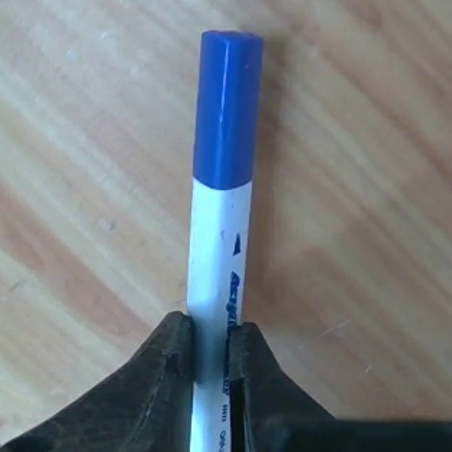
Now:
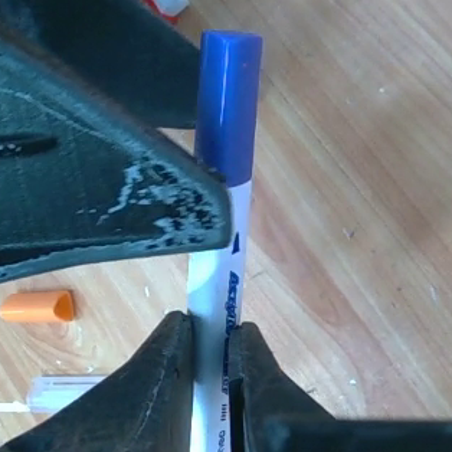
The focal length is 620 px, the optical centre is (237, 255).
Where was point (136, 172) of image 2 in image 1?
moved
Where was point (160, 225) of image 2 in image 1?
moved
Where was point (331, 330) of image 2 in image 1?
[116, 340]
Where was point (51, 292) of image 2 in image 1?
out of view
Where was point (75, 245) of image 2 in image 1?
moved
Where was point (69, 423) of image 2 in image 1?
on the gripper
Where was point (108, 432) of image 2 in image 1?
on the gripper
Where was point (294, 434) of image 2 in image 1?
on the gripper
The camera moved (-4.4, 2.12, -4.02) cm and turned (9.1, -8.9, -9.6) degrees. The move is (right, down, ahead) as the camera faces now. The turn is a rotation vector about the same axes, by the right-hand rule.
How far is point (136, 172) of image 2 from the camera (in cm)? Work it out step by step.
Same point in image 1: it moved, so can't triangulate
Depth ≈ 10.8 cm
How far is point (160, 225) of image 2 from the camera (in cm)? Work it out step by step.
Same point in image 1: it moved, so can't triangulate
Depth ≈ 11.4 cm
